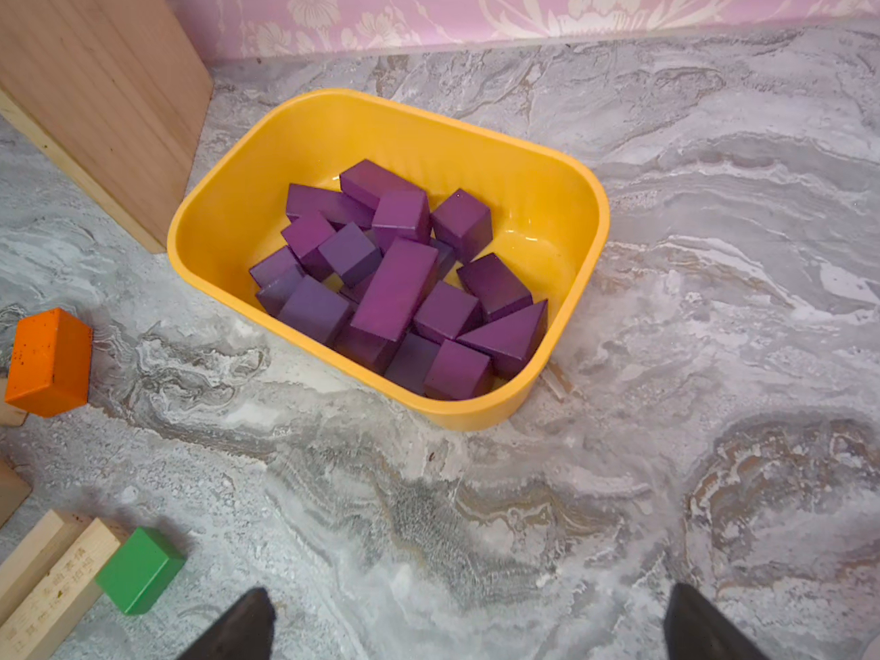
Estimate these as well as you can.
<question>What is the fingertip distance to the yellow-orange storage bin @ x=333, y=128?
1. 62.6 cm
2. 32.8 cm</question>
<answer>2</answer>
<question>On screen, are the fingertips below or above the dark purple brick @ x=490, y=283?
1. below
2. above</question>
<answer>1</answer>
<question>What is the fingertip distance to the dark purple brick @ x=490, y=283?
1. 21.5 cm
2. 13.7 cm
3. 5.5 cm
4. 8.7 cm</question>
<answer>1</answer>
